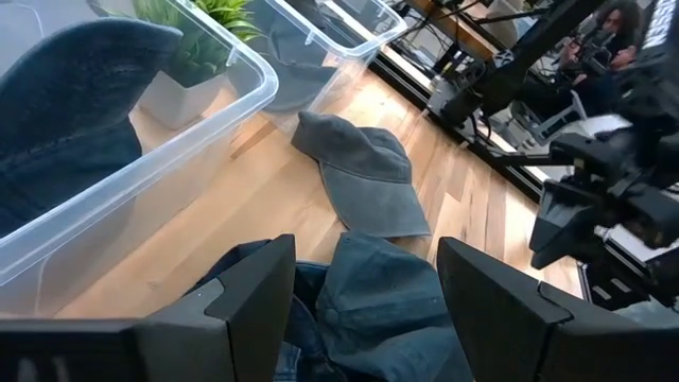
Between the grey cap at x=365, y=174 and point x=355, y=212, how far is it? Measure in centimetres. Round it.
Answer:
5cm
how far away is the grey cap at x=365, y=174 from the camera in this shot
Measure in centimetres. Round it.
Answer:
44cm
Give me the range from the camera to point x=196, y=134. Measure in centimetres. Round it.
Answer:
20cm
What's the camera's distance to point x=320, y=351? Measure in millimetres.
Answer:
273mm
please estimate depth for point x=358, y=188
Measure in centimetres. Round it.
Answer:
43cm
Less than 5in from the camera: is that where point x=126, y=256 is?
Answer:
nope
